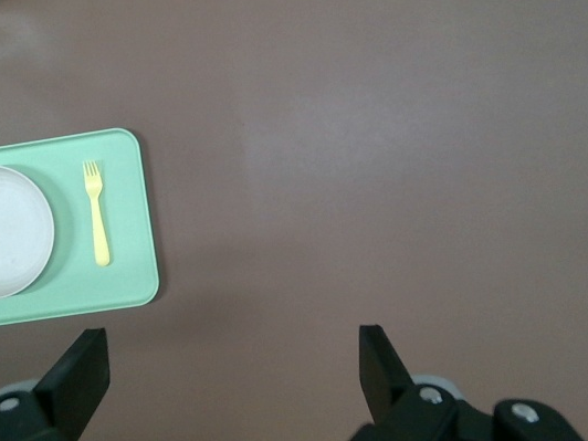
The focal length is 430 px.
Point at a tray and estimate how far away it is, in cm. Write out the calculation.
Pixel: (74, 285)
Edge pixels: (14, 144), (39, 318)
Size in the image = √((39 - 14)² + (318 - 144)²) = 176 px
Real size ≈ 26.7 cm
Distance from the camera = focal length × real size / size in the image = 430 × 26.7 / 176 = 65.2 cm
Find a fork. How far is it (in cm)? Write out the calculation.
Pixel: (94, 180)
Edge pixels: (91, 162), (101, 265)
Size in the image = √((101 - 91)² + (265 - 162)²) = 103 px
Real size ≈ 15.6 cm
Distance from the camera = focal length × real size / size in the image = 430 × 15.6 / 103 = 65.1 cm
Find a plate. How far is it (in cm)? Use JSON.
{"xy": [8, 242], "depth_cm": 64.3}
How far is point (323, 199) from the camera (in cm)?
63.0
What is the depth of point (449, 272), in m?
0.619
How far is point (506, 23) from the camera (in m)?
0.623
